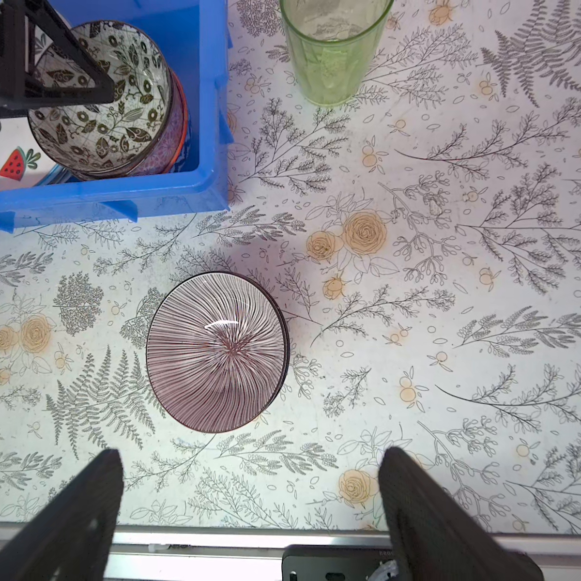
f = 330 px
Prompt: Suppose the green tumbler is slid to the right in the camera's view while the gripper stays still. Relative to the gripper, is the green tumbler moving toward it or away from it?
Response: Away from it

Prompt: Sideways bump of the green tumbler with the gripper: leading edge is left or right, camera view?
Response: Right

